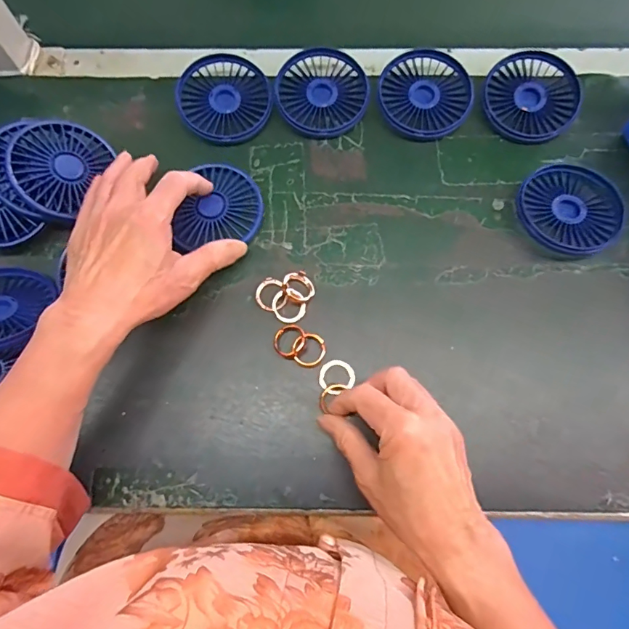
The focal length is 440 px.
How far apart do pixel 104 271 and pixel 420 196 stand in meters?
0.271

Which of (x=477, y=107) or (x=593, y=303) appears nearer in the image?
(x=593, y=303)

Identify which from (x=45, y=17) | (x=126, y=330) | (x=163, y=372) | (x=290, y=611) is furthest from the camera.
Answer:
(x=45, y=17)

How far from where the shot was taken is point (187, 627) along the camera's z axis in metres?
0.194

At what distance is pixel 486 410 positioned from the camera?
1.164 feet

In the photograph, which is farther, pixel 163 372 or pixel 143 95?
pixel 143 95

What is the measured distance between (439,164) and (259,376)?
0.253m

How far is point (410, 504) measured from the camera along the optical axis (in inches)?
10.90

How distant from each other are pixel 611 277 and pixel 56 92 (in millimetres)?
542

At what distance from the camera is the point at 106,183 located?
34.3 cm

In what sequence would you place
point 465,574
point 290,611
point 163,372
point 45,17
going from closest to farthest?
point 290,611 < point 465,574 < point 163,372 < point 45,17

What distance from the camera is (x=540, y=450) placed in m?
0.348

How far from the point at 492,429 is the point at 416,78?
32.6cm

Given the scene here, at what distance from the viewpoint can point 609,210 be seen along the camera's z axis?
380 mm

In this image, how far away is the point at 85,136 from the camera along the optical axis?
0.387 metres

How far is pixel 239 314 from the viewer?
374mm

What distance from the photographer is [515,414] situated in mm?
355

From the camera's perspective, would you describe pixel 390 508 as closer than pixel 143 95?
Yes

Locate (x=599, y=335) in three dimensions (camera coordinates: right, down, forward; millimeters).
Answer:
(236, 18, 367)

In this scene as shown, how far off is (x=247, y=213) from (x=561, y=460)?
1.077 feet

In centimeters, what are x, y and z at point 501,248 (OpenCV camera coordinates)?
(16.4, -5.8, 38.9)

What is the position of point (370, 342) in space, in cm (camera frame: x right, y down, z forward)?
(4.7, 2.3, 37.2)

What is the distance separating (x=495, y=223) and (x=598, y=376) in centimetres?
15.3
